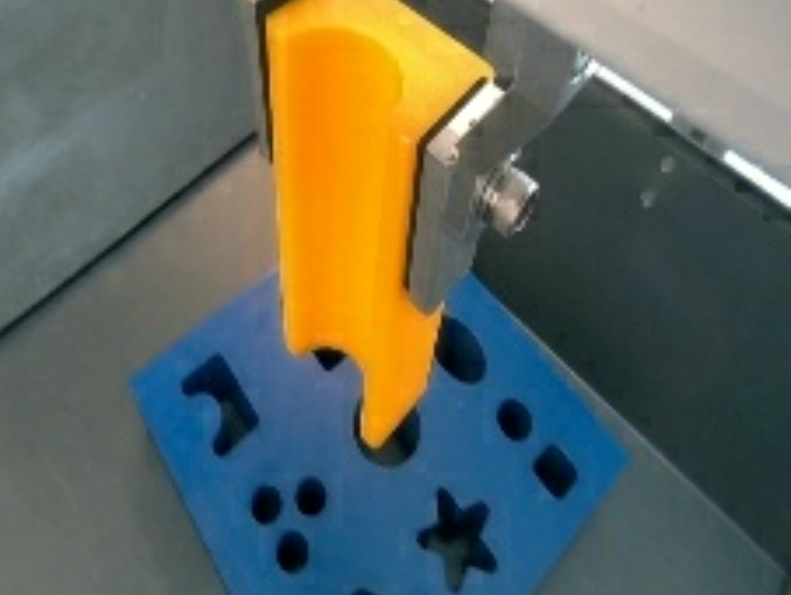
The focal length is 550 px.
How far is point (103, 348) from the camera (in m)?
0.421
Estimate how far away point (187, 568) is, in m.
0.352
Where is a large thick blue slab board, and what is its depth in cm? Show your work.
Position in the image: (369, 593)
Edge pixels: (233, 594), (541, 352)
Size in pixels = sqrt((541 - 233)^2 + (594 - 352)^2) = 392 px
True size: about 23.0 cm
Distance from the camera = focal length * true size / size in pixels = 550 * 23.0 / 392 = 32.3 cm
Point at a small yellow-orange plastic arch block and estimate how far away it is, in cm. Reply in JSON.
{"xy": [358, 78], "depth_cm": 13.4}
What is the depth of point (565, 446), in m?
0.342
